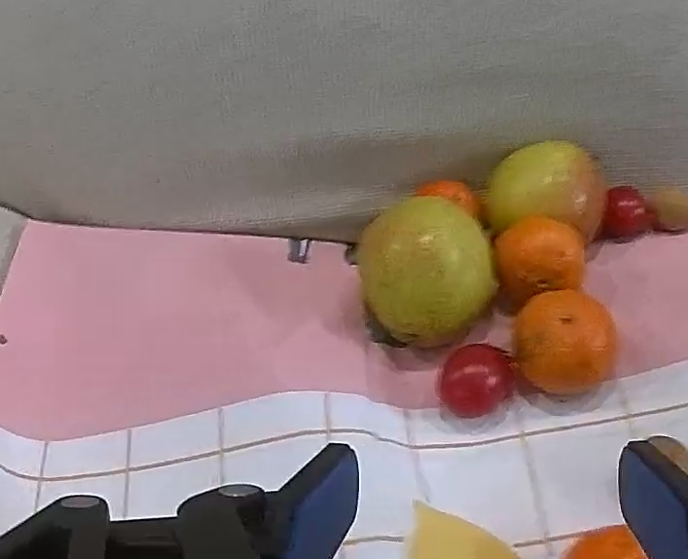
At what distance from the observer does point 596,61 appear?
1.168 ft

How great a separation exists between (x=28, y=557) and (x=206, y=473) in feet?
0.689

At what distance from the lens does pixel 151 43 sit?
36.9 centimetres

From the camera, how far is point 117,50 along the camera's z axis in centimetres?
37.2

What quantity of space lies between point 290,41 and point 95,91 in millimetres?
115

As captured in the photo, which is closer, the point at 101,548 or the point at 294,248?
the point at 101,548

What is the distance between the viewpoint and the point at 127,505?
291mm

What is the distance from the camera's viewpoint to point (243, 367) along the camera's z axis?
33.0cm

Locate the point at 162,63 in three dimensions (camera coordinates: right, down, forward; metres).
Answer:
(-0.100, -0.114, 0.373)

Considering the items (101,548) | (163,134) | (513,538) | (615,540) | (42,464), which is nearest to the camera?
(101,548)

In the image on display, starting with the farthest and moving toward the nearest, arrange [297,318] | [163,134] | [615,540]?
[163,134]
[297,318]
[615,540]

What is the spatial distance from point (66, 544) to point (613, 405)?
25.8 centimetres

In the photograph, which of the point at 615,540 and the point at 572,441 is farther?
the point at 572,441

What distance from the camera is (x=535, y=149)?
1.176ft

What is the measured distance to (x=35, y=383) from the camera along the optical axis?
1.109 ft

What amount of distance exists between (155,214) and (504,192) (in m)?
0.202

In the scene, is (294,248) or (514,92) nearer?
(514,92)

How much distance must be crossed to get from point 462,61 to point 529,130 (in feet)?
0.172

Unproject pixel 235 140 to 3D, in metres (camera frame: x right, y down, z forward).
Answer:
(-0.061, -0.074, 0.390)

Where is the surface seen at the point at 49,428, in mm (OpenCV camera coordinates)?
(-141, 68, 321)

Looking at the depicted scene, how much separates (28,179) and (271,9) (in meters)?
0.184

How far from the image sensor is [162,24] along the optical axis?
36.4 cm

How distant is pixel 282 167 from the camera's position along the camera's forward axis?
396mm
